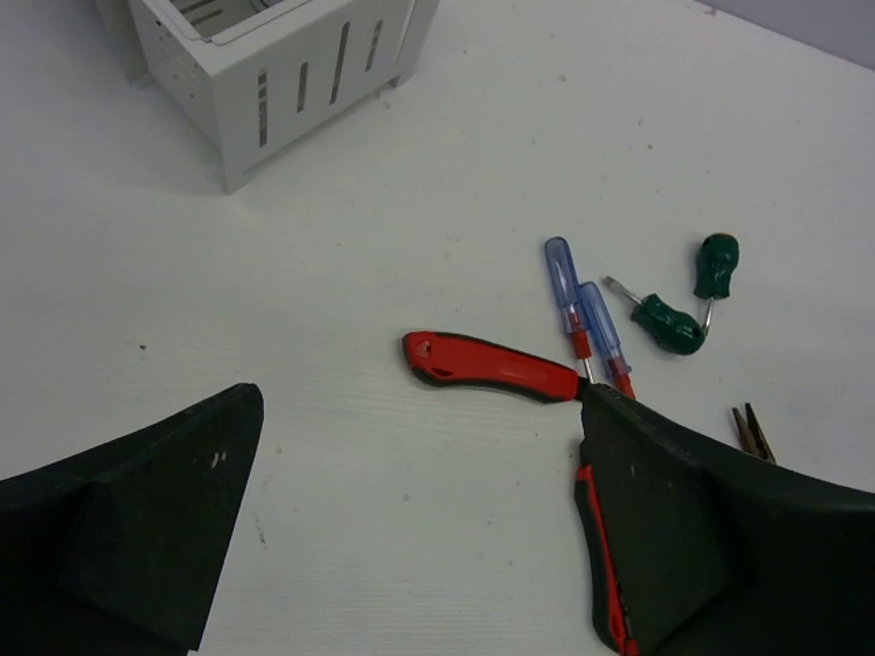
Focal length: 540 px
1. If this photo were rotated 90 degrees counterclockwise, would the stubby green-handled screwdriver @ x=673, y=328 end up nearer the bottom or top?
top
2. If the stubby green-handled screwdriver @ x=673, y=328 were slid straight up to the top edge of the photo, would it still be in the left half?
no
